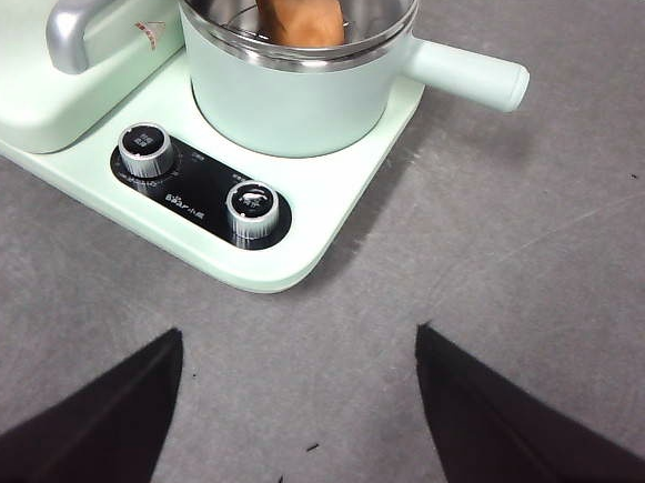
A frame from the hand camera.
If a strip of tape covers one side edge of the picture far enough to hide the orange-brown rough potato at (298, 6) but not the lid at (2, 89), which edge is it on: right or left?

Right

Using column numbers that increase to the right, is the column of the lid at (2, 89) the bigger number compared with the orange-brown rough potato at (298, 6)?

No

